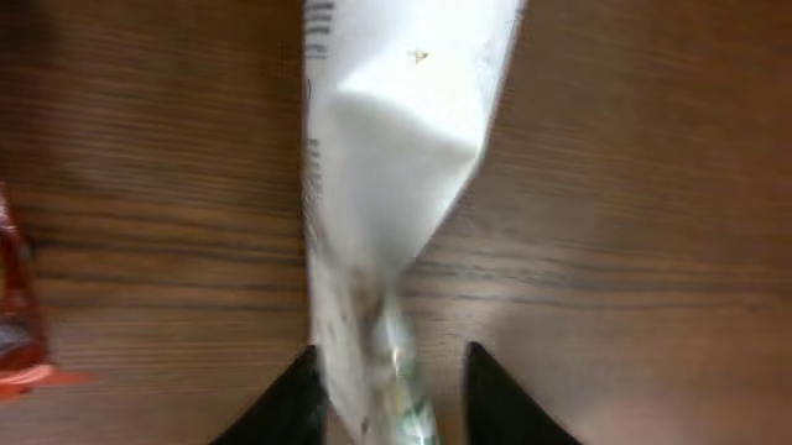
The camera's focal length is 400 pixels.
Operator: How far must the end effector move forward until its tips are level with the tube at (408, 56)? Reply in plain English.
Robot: To be level with the tube at (408, 56), the gripper must still advance 4.1 centimetres.
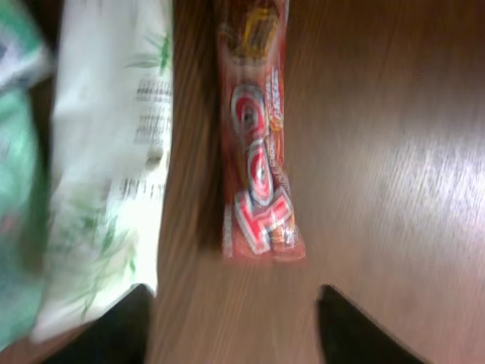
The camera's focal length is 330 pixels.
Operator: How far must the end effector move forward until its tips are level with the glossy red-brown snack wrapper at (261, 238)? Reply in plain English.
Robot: To be level with the glossy red-brown snack wrapper at (261, 238), the gripper must still advance 7.9 centimetres.
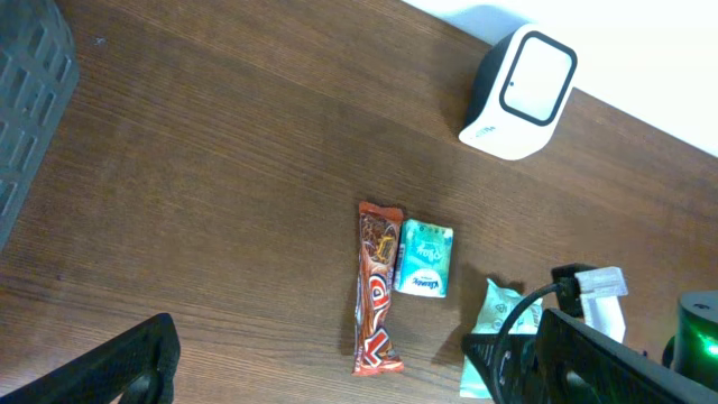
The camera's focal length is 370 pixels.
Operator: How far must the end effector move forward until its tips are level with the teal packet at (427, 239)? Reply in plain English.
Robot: To be level with the teal packet at (427, 239), the gripper must still advance 25.5 centimetres.
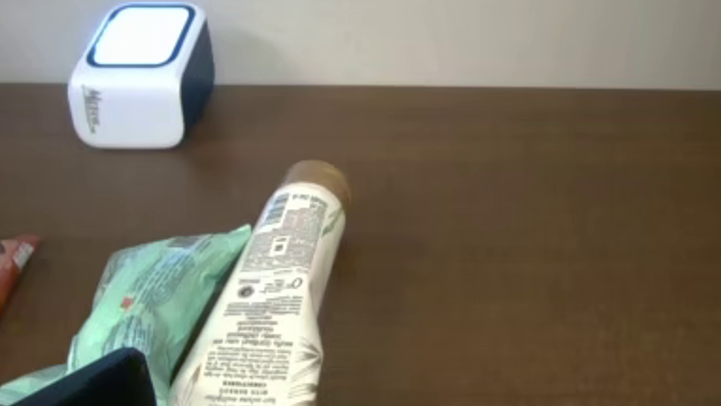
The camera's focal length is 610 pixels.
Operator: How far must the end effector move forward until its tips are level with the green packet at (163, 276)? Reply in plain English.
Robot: To be level with the green packet at (163, 276), the gripper must still advance 17.2 centimetres.
